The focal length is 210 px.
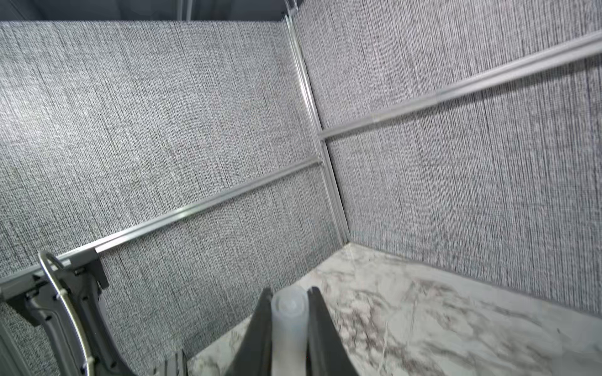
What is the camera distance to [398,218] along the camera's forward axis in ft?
2.506

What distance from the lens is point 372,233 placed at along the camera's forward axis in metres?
0.880

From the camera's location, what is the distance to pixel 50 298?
0.852 feet

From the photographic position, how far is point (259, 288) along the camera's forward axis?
0.795m

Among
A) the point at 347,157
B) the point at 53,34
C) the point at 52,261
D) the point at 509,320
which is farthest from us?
the point at 347,157

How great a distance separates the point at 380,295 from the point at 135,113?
2.865ft

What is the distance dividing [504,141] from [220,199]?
0.776 m

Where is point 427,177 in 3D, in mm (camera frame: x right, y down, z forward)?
(409, -15, 639)

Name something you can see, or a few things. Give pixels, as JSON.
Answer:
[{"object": "clear cap", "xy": [289, 322]}]

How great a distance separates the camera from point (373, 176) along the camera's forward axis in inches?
31.69

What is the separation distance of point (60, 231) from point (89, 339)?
445mm

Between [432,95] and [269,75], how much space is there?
0.589m

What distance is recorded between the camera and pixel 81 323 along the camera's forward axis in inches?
10.34

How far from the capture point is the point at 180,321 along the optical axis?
0.662 metres

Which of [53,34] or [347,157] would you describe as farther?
[347,157]

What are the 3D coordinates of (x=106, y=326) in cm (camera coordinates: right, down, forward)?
(-24.6, 17.7, 27.6)

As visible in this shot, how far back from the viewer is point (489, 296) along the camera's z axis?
19.74 inches

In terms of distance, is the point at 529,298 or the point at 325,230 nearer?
the point at 529,298
